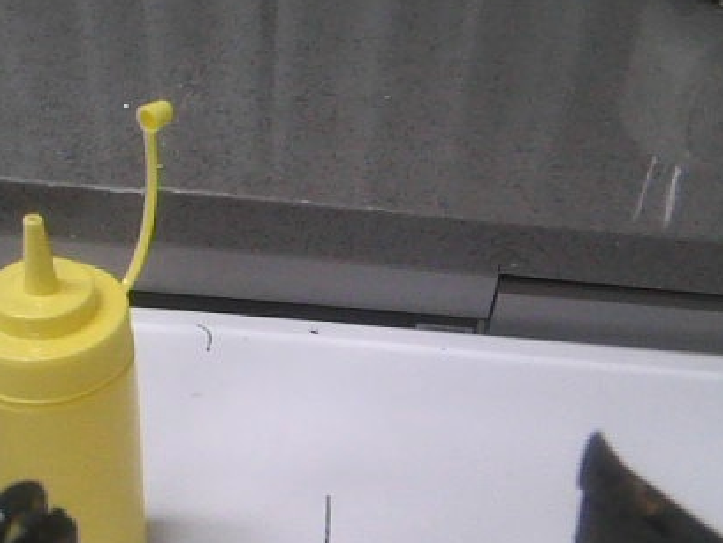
Operator: From the camera's point of view, is the point at column 603, row 434 or the point at column 7, row 441 farther away? Reply in plain English.
Robot: The point at column 603, row 434, I'd say.
Operator: What distance separates the point at column 379, row 513 from the camera? Reply in plain English.
Robot: About 0.456 m.
Operator: Please verify whether the lens is less than 0.2 m from the point at column 136, row 156. True or false?
Robot: false
Operator: Not the pixel distance, the real one: how far is the point at column 575, row 464 from the point at column 264, row 78? Reply in plain English.
Robot: Approximately 0.360 m.
